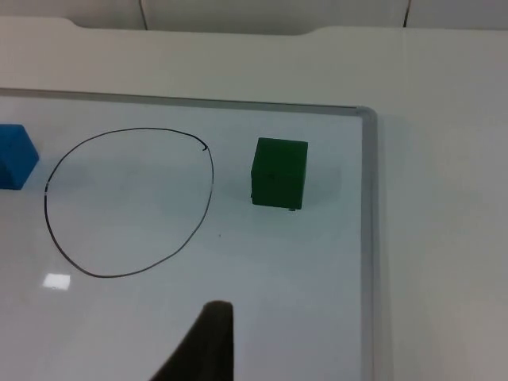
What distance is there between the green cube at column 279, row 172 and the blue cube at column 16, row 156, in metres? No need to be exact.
0.28 m.
